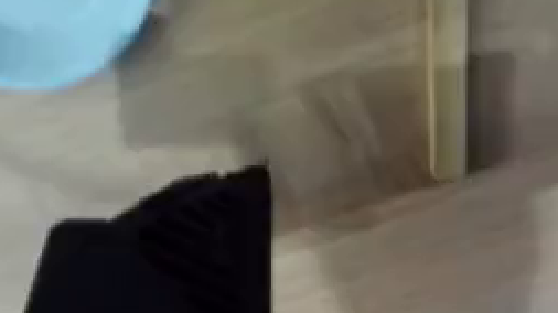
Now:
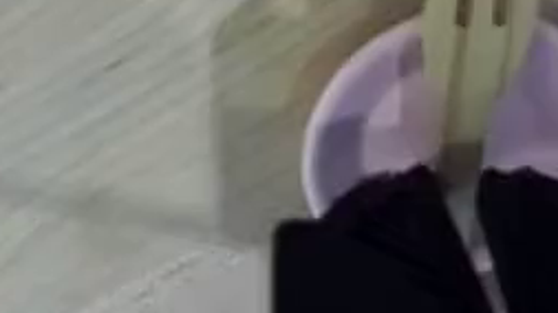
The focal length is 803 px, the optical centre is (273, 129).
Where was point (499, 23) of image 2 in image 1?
moved
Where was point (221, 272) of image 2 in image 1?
out of view
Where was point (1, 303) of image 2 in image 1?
out of view
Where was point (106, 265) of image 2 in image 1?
out of view
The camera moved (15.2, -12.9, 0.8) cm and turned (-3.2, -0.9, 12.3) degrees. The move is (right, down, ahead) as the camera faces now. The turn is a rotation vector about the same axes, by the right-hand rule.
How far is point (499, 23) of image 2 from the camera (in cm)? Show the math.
Match in image 1: it moved, so can't triangulate
Depth by eye ~ 19.1 cm
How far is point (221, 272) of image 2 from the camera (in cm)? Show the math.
Match in image 1: out of view, so can't triangulate
Depth by eye ~ 22.9 cm
